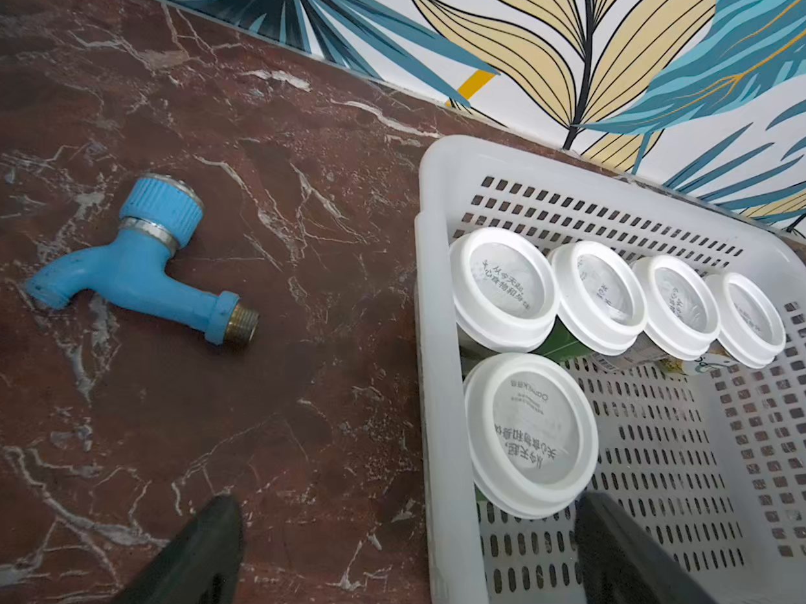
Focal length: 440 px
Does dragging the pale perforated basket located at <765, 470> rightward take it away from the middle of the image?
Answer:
yes
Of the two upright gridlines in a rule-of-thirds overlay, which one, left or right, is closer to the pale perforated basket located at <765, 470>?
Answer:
right
